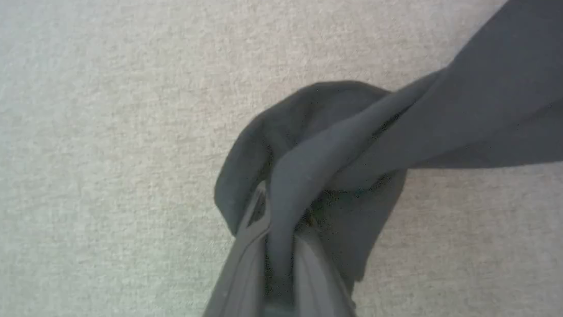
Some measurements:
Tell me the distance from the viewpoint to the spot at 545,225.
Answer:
About 0.106 metres.
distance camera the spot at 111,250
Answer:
About 0.129 metres.
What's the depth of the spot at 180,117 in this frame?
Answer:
About 0.137 metres.
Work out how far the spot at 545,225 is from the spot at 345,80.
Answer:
About 0.113 metres.
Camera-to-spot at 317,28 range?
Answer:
About 0.139 metres.
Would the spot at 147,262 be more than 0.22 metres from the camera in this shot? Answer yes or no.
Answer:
No.
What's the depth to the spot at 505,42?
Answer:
About 0.118 metres.
